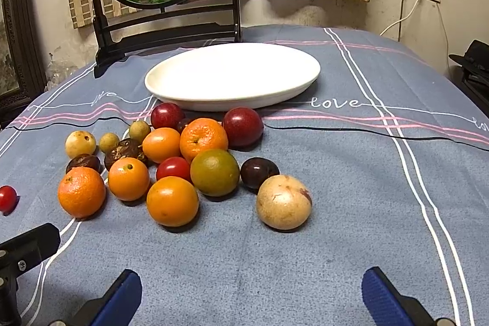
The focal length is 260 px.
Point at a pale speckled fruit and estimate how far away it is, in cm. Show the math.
Position in the image: (283, 200)
Opposite edges: (257, 194), (310, 211)
Size in pixels = sqrt((310 - 257)^2 + (211 - 194)^2) = 56 px
Physical size: about 3.8 cm
Distance = focal length * physical size / size in pixels = 260 * 3.8 / 56 = 17.6 cm
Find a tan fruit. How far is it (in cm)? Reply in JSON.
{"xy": [80, 142], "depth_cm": 24.8}
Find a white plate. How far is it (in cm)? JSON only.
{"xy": [226, 76], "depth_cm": 38.4}
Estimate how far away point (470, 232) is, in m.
0.16
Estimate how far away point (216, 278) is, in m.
0.16
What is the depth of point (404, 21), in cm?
87.6
